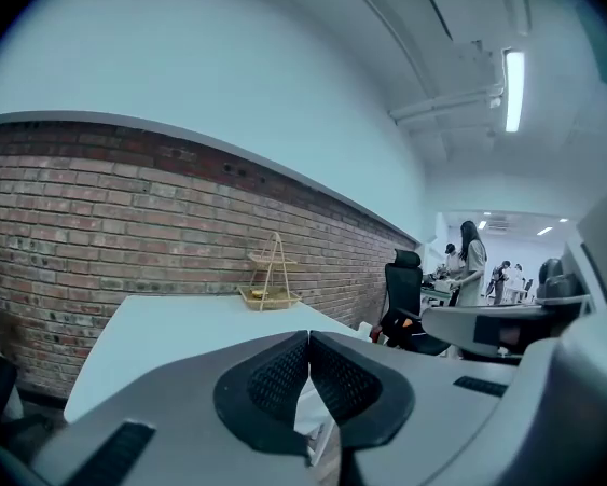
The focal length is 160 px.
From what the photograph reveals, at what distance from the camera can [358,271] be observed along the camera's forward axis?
1.469m

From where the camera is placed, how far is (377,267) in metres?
1.715

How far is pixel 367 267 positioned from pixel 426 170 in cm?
255.0

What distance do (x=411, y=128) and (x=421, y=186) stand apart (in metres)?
0.944

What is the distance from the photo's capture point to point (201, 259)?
67.0cm

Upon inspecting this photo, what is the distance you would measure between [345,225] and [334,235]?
0.151 m

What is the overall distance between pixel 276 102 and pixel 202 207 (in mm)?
646

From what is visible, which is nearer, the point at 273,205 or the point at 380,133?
the point at 273,205

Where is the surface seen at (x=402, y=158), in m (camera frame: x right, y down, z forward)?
(1.231, -1.070, 1.745)

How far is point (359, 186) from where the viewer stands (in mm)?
1167

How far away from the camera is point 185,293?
62.6cm

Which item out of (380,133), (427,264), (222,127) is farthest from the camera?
(427,264)

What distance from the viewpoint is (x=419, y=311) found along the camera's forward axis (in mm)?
1308

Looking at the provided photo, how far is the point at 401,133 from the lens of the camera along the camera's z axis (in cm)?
175.0

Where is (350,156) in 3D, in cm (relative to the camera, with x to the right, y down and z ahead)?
(33.9, -62.8, 108.8)

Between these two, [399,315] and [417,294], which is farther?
[417,294]

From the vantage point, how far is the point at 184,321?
44.1 cm

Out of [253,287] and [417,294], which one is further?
[417,294]

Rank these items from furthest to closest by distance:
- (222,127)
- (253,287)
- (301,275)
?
(301,275) > (253,287) > (222,127)

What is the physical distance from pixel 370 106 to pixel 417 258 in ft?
5.091

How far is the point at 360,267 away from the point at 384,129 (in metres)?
1.458

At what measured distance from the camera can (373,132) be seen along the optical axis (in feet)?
4.203

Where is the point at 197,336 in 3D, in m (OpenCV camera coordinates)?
(-0.309, 0.269, 0.385)
